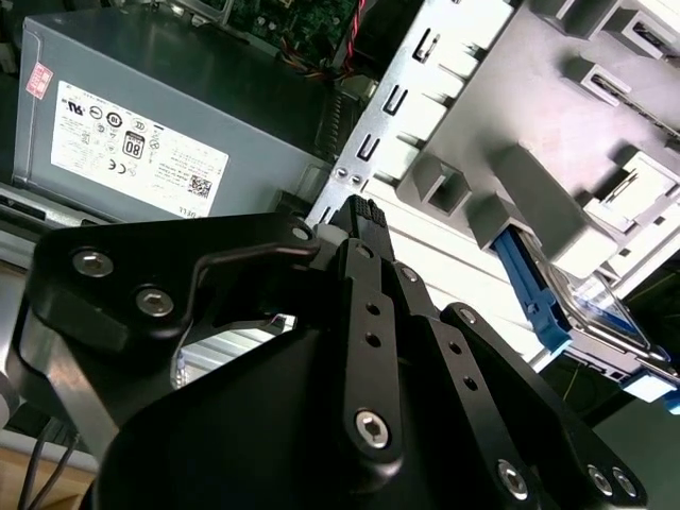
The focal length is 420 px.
1. Depth of the power-supply box at (158, 106) from the viewer? Spell it out.
Nineteen centimetres.
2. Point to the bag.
Not in the image.
3. Give the pixel coordinates of a grey fixture.
(499, 150)
4. Which of the spot at (385, 463) and the spot at (38, 22) is at the front, depth-wise?
The spot at (385, 463).
